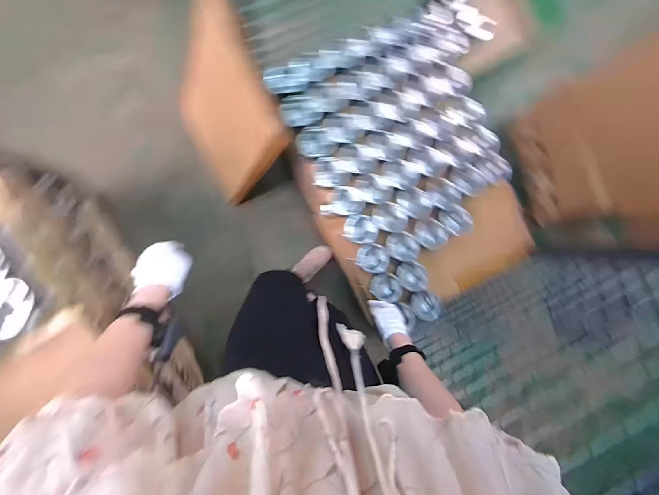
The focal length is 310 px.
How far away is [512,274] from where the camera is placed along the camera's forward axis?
1.059 m

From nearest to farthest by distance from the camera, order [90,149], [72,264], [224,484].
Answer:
[224,484] → [72,264] → [90,149]

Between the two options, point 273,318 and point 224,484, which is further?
point 273,318

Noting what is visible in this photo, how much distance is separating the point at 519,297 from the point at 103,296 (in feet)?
4.373

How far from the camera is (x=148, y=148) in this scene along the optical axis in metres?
1.384

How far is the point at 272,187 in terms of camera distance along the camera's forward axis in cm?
140.3

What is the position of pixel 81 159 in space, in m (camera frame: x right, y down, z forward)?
(-0.989, -0.352, 1.249)

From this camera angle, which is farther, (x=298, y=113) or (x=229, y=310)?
(x=229, y=310)

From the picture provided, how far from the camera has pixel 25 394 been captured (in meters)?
0.826

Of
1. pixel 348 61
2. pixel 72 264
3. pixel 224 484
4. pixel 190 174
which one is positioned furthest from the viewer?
pixel 190 174

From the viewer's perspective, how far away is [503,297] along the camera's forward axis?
1.001 meters

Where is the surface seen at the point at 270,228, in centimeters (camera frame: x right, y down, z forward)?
(-27.9, -8.8, 147.1)

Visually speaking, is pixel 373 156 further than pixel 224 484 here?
Yes

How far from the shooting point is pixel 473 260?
1.155 metres

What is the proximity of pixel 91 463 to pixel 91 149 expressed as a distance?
4.734ft

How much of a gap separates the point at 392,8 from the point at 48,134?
1.402m

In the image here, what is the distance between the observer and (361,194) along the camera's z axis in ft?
3.567

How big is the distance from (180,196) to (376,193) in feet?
3.137

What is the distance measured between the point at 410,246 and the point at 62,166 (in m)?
1.361

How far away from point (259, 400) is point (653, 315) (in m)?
0.818

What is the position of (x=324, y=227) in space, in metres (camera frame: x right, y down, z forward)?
(-0.019, -0.083, 1.279)

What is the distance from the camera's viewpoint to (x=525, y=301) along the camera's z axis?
2.988 feet

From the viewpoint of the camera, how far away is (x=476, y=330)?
34.85 inches
